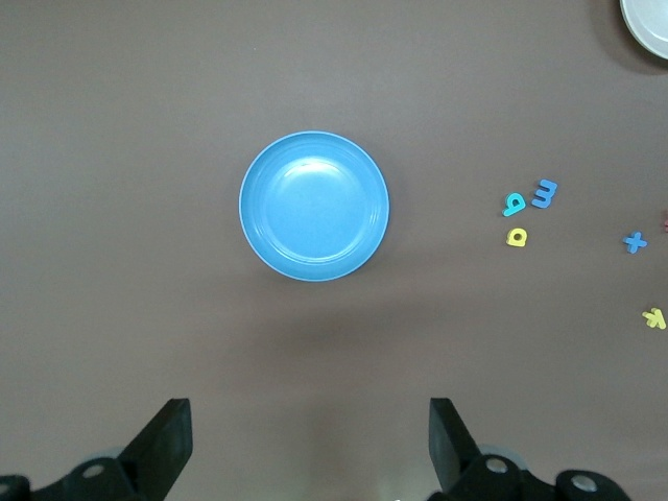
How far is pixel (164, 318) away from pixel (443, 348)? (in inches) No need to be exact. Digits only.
16
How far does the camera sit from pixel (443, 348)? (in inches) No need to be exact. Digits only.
23
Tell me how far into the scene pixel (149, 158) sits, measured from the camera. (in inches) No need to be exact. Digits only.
21
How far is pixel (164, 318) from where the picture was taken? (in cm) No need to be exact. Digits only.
59
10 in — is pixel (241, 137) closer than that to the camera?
No
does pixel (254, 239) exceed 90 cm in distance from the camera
No
